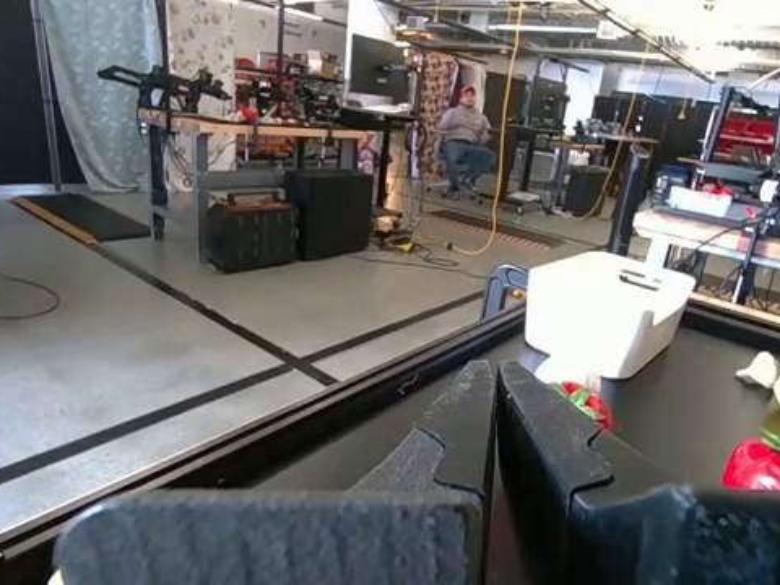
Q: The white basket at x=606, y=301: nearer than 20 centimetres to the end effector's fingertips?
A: No
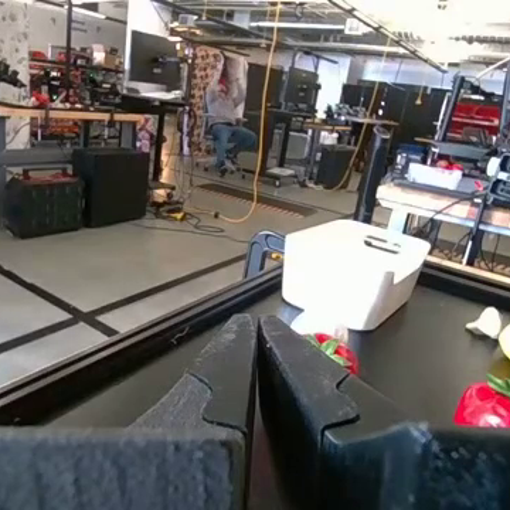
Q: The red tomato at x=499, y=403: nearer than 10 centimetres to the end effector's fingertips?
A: No
